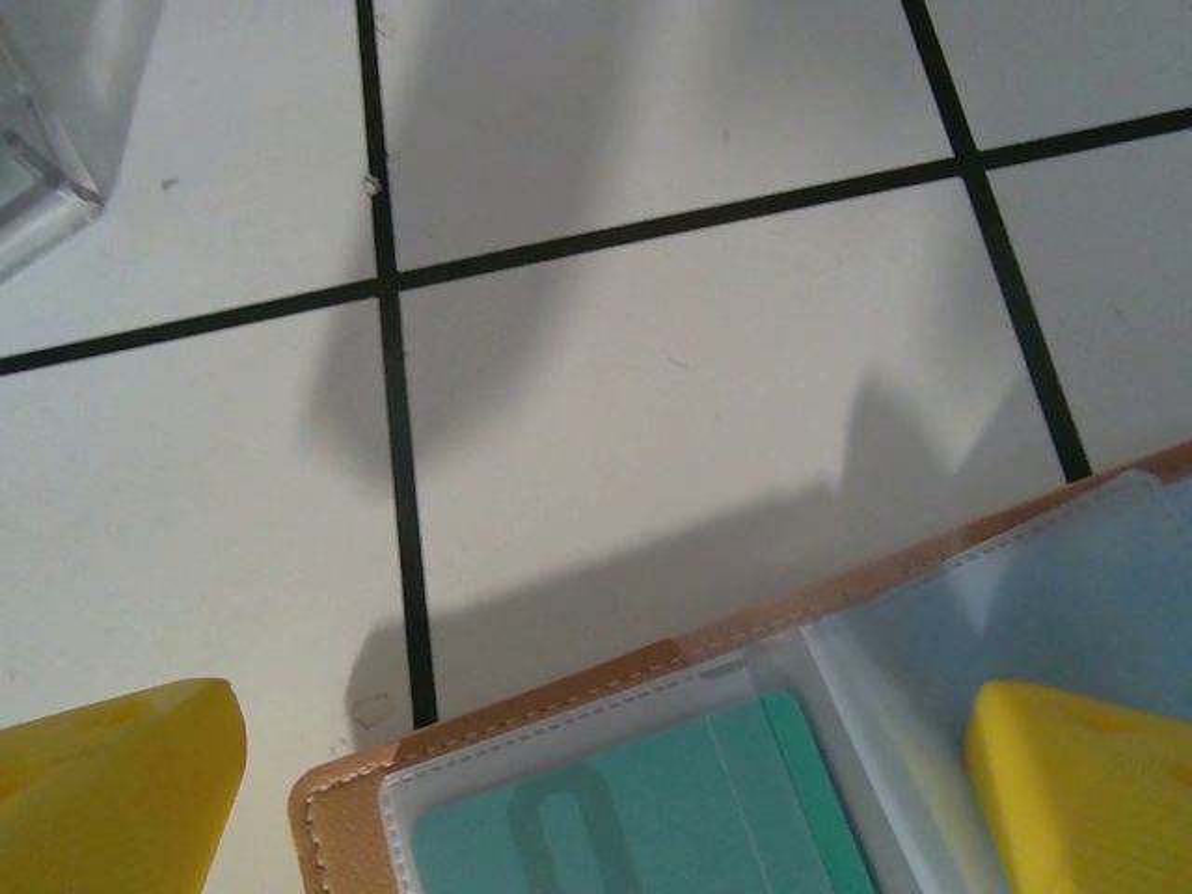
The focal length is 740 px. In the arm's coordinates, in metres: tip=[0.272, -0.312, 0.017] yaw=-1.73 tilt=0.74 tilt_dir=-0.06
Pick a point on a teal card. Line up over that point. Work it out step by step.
Teal card: pixel (634, 827)
Going straight down, the gripper lands at: (605, 717)
Error right in the image ≈ 0.003 m
Error up in the image ≈ -0.013 m
Image right, in the arm's axes = (cos(yaw), sin(yaw)) = (cos(-1.73), sin(-1.73)) = (-0.159, -0.987)
Image up, in the arm's axes = (-sin(yaw), cos(yaw)) = (0.987, -0.159)
Move = error right * image right + error up * image up = 0.003 * (-0.159, -0.987) + (-0.013) * (0.987, -0.159) = (-0.013, -0.001) m
New position = tip + move = (0.272, -0.312) + (-0.013, -0.001) = (0.259, -0.313) m
Length of the move = sqrt((-0.013)^2 + (-0.001)^2) = 0.013 m
Lined up before the move (within 0.02 m)? 0.013 < 0.02, so yes
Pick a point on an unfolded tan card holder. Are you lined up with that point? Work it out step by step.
Unfolded tan card holder: pixel (338, 811)
Going straight down, the gripper lands at: (605, 717)
Error right in the image ≈ -0.038 m
Error up in the image ≈ -0.013 m
Image right, in the arm's axes = (cos(yaw), sin(yaw)) = (cos(-1.73), sin(-1.73)) = (-0.159, -0.987)
Image up, in the arm's axes = (-sin(yaw), cos(yaw)) = (0.987, -0.159)
Move = error right * image right + error up * image up = -0.038 * (-0.159, -0.987) + (-0.013) * (0.987, -0.159) = (-0.007, 0.040) m
New position = tip + move = (0.272, -0.312) + (-0.007, 0.040) = (0.265, -0.272) m
Length of the move = sqrt((-0.007)^2 + 0.040^2) = 0.041 m
Lined up (within 0.02 m)? 0.041 >= 0.02, so no
